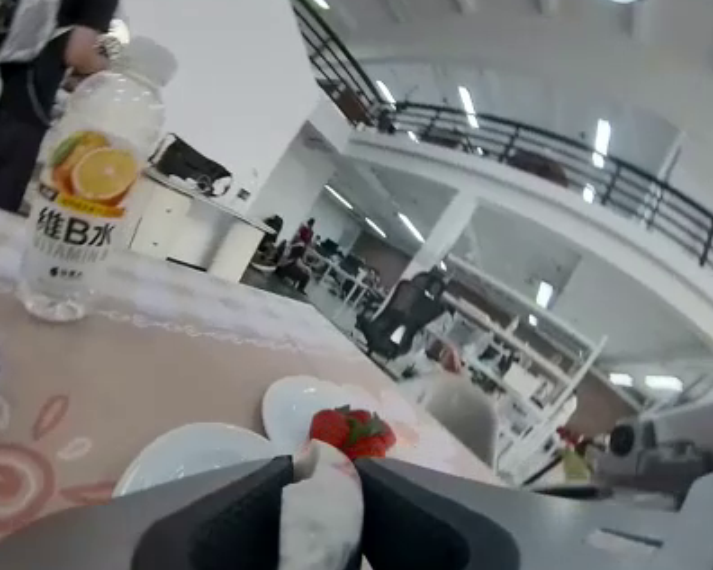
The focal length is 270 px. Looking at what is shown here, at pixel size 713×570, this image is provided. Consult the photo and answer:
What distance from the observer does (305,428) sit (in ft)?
0.602

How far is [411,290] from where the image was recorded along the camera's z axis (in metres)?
2.364

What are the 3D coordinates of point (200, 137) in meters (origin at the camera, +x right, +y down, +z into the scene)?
(-1.093, -1.116, 1.716)

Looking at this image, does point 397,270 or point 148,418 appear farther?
point 397,270

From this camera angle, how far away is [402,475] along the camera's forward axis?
0.077 metres

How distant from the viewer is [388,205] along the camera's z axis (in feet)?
16.256

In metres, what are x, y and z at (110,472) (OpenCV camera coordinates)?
(-0.113, 0.084, 0.077)

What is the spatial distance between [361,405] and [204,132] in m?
2.215

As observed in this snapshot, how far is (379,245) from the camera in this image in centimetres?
506.0

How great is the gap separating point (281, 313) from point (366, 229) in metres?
4.971

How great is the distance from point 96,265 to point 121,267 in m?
0.140

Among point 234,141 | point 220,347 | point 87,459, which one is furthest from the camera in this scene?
point 234,141

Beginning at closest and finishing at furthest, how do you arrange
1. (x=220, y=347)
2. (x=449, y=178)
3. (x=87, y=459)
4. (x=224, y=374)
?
1. (x=87, y=459)
2. (x=224, y=374)
3. (x=220, y=347)
4. (x=449, y=178)

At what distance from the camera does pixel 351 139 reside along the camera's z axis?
14.325 feet

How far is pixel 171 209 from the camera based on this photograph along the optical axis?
1.455m

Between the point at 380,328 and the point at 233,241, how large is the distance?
141.7 cm

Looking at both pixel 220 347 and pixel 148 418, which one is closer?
pixel 148 418

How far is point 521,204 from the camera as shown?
280.5 cm

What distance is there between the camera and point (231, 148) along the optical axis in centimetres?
193.6

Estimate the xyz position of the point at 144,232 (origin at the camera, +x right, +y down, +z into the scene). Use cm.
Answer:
(-125.9, -35.8, 137.4)

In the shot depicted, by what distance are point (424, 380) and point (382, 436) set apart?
63.5 cm

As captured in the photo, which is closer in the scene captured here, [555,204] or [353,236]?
[555,204]

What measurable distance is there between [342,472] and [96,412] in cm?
13.7
